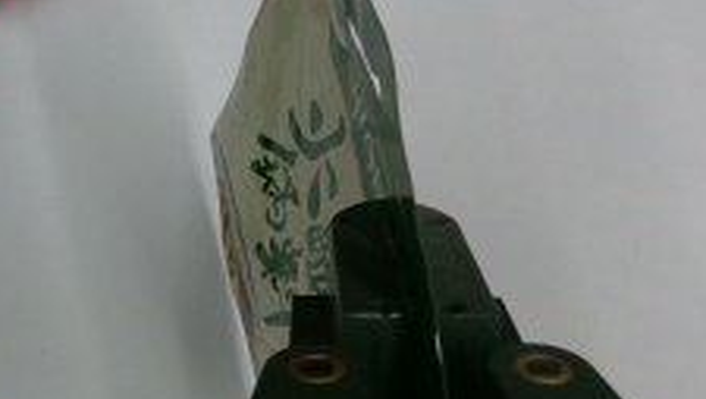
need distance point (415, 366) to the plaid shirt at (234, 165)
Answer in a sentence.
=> I don't see a plaid shirt.
How much farther into the scene does point (572, 14) lie than the pouch at (299, 174)? Answer in a sentence.
=> The camera's distance to point (572, 14) is greater than its distance to the pouch at (299, 174) by 21.1 centimetres.
Point (534, 265) and point (481, 234): distance? Answer in a sentence.
=> Going straight from point (534, 265) to point (481, 234) covers 3.0 centimetres.
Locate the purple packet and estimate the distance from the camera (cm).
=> I can't see the purple packet here.
I need to know: is point (280, 281) nearer the camera than point (95, 171) is?
=> yes
